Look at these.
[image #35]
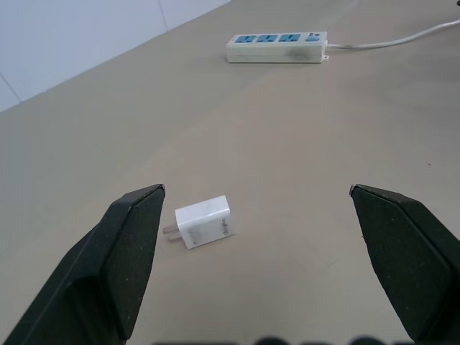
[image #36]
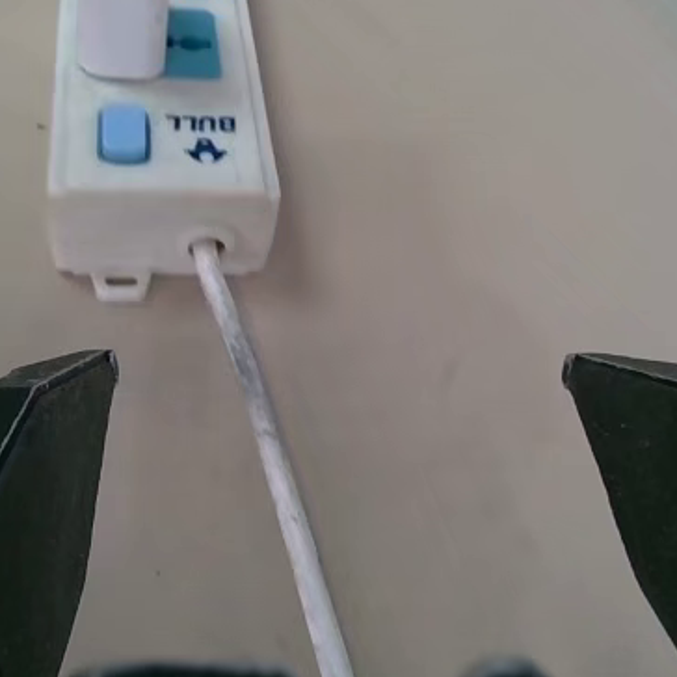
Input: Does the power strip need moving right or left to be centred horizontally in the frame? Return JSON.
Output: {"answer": "right"}
